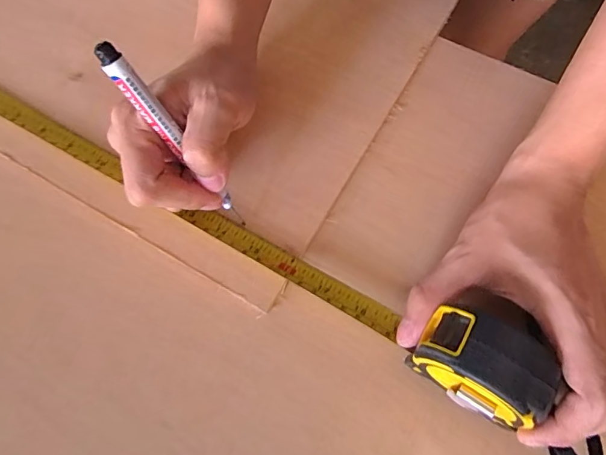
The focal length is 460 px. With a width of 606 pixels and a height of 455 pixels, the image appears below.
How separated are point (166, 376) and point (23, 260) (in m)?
0.125

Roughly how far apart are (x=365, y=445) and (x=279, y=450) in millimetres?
47

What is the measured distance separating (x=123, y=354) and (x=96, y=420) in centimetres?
3.7

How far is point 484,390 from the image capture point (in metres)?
0.214

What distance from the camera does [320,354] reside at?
0.281m

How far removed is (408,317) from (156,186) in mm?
153

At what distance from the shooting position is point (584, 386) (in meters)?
0.205

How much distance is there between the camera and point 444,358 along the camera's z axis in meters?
0.218

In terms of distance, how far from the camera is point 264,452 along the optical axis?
10.52 inches

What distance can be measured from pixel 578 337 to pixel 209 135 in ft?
0.667

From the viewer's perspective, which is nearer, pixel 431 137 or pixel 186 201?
pixel 186 201

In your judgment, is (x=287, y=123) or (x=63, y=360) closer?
(x=63, y=360)

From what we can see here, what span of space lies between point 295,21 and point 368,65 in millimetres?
71

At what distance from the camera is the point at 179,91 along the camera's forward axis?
0.249 m

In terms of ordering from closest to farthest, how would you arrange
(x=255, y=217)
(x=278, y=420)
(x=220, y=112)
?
(x=220, y=112), (x=278, y=420), (x=255, y=217)

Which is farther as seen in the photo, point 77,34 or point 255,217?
point 77,34

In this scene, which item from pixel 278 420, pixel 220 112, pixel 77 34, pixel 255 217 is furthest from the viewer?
pixel 77 34

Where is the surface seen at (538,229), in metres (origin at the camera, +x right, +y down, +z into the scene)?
(0.125, 0.000, 0.237)

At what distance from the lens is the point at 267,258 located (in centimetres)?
29.4

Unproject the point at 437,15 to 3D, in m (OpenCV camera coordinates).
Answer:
(0.108, -0.171, 0.349)

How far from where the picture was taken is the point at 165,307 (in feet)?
0.961

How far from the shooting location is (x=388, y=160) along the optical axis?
1.040 feet

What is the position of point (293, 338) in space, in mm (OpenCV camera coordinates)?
(-5, 65, 285)
